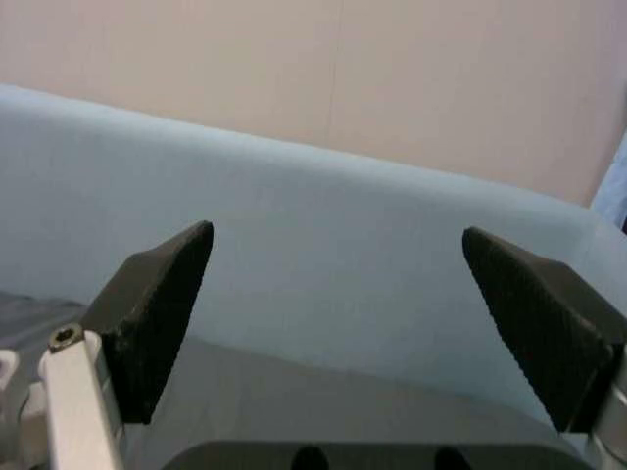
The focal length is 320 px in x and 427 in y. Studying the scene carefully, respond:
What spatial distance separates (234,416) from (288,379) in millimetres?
89

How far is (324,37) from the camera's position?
503 mm

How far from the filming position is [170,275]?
0.093 meters

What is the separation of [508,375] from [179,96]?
0.621 metres

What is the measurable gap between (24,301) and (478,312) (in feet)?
2.333

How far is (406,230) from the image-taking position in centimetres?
42.6

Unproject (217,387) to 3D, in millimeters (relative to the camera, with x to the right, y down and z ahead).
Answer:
(-135, 162, 454)

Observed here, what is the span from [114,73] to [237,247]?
1.068ft

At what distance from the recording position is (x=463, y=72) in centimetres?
50.0

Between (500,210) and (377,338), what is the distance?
212mm

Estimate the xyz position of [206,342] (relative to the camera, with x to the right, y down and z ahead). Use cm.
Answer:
(-17.0, 12.8, 51.2)

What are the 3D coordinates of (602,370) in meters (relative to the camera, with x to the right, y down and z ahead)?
(0.067, 0.023, 0.073)

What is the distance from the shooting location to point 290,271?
17.89 inches

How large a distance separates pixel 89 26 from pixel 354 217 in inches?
19.65

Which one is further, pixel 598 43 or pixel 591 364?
pixel 598 43

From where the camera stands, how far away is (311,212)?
0.429m

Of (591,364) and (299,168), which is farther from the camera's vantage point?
(299,168)

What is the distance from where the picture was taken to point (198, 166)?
16.84 inches

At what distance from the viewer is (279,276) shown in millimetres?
458

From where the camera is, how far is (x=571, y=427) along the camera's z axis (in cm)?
8.0
